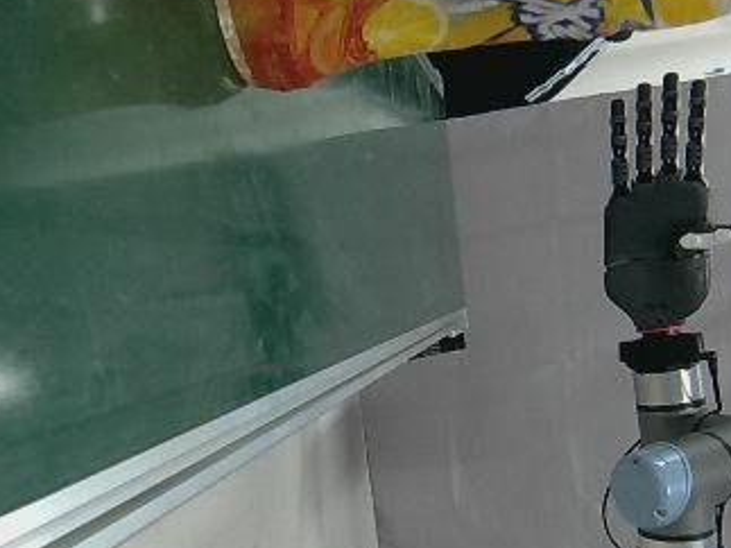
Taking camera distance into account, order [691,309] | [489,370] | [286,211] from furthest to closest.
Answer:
[489,370] > [691,309] > [286,211]

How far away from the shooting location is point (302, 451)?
3.914 ft

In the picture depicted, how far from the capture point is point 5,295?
8.00 inches

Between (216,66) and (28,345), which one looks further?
(216,66)

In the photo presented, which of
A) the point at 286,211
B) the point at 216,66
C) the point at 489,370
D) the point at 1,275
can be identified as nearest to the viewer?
the point at 1,275

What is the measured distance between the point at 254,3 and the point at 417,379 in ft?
3.946

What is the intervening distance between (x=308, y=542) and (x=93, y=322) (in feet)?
3.176

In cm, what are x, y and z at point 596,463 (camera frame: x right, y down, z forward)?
(32.9, 27.1, 149.4)

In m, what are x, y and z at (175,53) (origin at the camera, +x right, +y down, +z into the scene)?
(-0.059, -0.068, 0.326)

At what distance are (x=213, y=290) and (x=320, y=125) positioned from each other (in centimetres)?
22.4

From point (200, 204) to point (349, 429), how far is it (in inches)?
45.57

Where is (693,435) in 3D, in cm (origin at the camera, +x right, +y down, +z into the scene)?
(33.0, 16.3, 105.9)

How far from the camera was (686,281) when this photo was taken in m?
1.125

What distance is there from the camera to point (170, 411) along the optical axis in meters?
0.286

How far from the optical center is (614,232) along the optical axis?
1.151 m

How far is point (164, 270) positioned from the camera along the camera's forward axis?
0.293 m

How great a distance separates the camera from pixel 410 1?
377mm

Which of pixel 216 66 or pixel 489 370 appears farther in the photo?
pixel 489 370

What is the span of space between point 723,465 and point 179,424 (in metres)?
0.856

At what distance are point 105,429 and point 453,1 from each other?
8.24 inches

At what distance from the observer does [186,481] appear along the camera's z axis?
0.953 feet

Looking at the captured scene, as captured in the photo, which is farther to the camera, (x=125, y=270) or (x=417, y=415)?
(x=417, y=415)

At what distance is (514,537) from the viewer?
1518 millimetres
